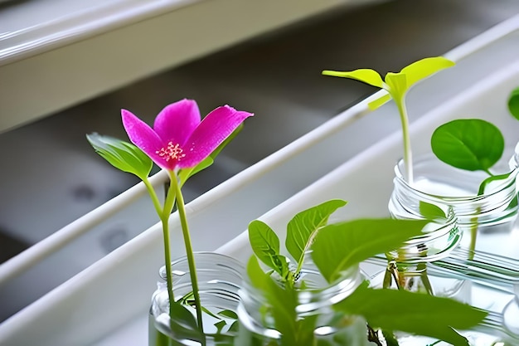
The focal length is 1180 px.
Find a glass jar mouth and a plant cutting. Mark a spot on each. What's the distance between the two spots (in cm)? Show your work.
Glass jar mouth: pixel (310, 290), depth ≈ 59.1 cm
Plant cutting: pixel (399, 98), depth ≈ 75.6 cm
Gap across the image ≈ 12.4 cm
Depth gap = 75.6 - 59.1 = 16.5 cm
Straight-line distance = √(gap across the image² + depth gap²) = √(12.4² + 16.5²) = 20.6 cm
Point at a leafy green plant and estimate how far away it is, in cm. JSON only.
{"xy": [180, 163], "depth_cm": 63.7}
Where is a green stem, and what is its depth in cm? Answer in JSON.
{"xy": [187, 248], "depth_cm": 64.6}
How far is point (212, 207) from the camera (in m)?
0.90
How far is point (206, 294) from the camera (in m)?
0.70
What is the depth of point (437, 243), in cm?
72.4
